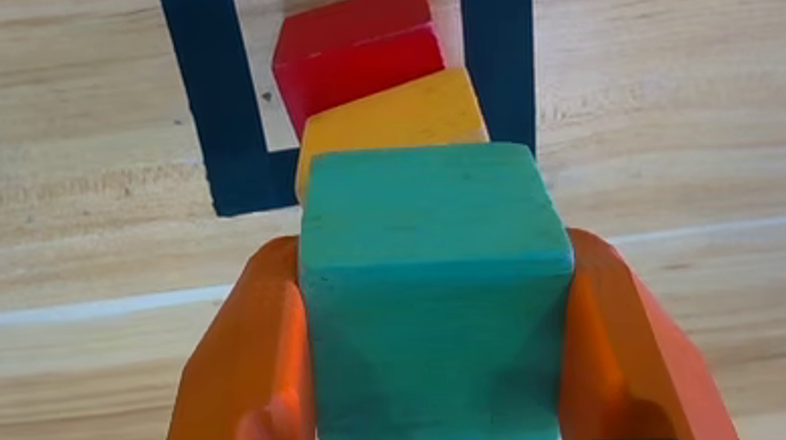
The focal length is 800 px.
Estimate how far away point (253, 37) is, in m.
0.23
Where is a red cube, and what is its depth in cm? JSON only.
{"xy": [344, 51], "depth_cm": 18.4}
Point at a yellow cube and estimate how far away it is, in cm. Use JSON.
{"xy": [433, 110], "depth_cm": 17.3}
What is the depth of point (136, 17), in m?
0.22
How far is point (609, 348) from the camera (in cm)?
10.5
